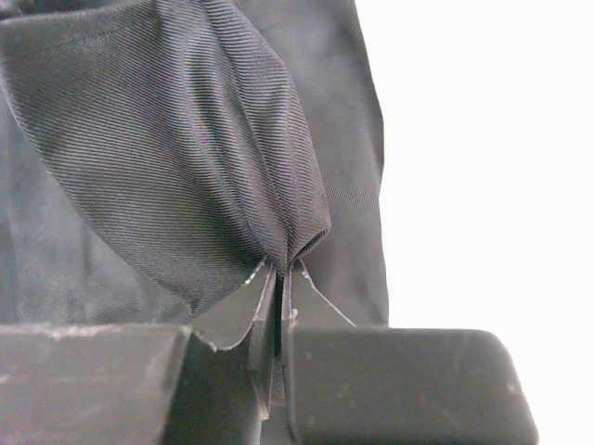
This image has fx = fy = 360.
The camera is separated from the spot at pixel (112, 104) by 6 in.
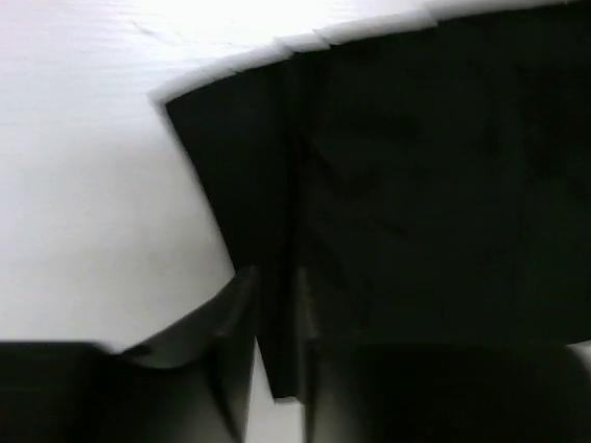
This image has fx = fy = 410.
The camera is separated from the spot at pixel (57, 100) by 7 in.
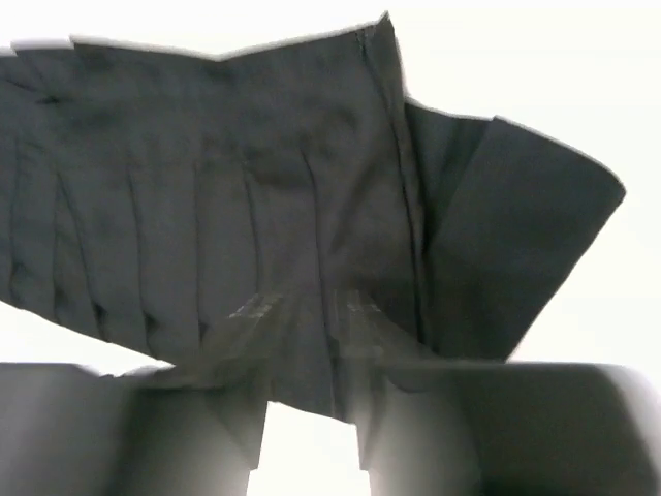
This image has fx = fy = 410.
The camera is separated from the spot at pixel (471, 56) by 7 in.
